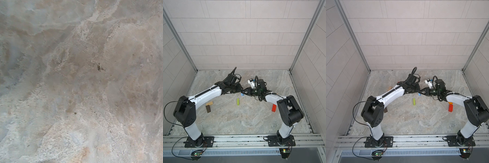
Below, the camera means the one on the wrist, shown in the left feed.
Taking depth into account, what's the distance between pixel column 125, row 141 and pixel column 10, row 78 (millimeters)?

171 millimeters

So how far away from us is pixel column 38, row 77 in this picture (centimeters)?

About 22.2 centimeters.

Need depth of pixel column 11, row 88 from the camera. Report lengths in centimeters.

Approximately 21.4 centimeters.

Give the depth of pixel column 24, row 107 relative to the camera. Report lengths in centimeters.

Close to 21.3 centimeters.

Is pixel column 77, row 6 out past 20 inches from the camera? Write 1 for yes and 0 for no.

0

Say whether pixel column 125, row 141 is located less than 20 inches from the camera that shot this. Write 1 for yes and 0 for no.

1

